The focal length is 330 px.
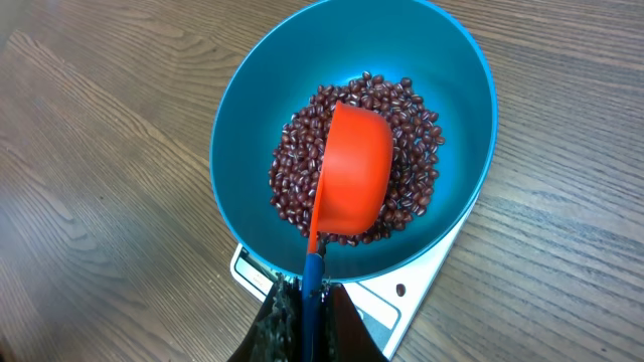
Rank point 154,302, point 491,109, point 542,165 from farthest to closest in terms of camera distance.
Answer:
point 154,302 → point 542,165 → point 491,109

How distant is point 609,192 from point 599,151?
0.028 m

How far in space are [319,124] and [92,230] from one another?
35.0cm

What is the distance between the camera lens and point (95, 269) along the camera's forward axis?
38.8cm

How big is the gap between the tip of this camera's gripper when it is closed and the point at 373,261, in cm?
9.6

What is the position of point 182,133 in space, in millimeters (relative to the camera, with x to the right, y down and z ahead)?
(-158, -54, 377)

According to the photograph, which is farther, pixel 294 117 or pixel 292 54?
pixel 294 117

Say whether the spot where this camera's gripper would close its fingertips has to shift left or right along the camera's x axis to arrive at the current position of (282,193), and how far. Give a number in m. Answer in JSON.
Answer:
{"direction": "left", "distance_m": 0.026}

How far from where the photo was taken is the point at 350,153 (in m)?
0.132

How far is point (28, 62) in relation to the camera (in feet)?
1.899

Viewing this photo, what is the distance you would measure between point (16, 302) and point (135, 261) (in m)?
0.229

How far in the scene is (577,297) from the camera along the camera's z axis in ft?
0.661

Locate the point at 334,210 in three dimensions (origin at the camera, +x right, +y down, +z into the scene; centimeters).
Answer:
(0.6, 1.3, 13.6)

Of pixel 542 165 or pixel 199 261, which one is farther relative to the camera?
pixel 199 261

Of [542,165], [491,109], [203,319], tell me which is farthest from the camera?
[203,319]

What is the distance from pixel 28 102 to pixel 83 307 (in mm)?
391

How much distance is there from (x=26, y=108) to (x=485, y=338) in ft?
2.376

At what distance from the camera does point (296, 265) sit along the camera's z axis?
0.183 metres

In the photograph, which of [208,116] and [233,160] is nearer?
[233,160]

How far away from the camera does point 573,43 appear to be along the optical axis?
233mm

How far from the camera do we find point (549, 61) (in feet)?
0.776

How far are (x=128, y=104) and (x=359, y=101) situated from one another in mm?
349

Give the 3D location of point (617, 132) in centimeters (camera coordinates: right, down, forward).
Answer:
(19.4, -3.1, 21.1)

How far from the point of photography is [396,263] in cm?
15.1

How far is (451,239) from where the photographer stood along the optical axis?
0.716 ft

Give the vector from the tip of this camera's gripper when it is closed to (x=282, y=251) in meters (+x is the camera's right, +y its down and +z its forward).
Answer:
(-0.022, 0.009, 0.103)

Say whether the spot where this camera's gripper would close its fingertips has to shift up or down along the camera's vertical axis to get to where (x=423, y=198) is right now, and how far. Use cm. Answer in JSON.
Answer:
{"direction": "up", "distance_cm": 2.3}
